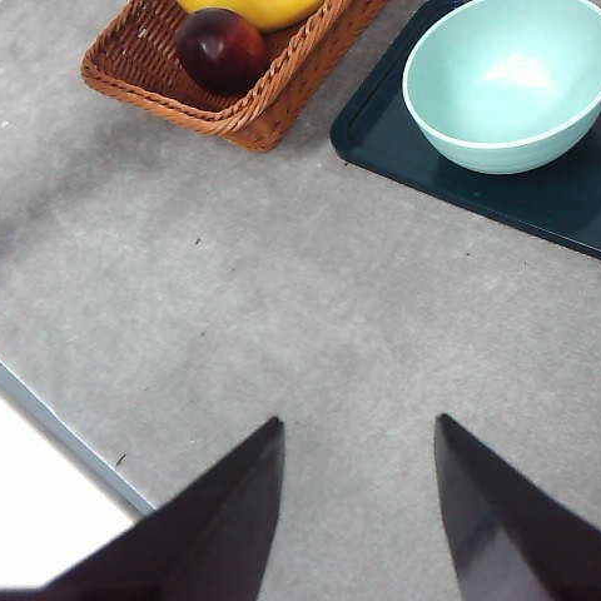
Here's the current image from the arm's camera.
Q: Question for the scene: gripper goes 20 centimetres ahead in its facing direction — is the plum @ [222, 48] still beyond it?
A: Yes
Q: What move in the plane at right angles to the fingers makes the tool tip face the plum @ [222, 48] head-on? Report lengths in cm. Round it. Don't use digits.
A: Left ten centimetres, up nine centimetres
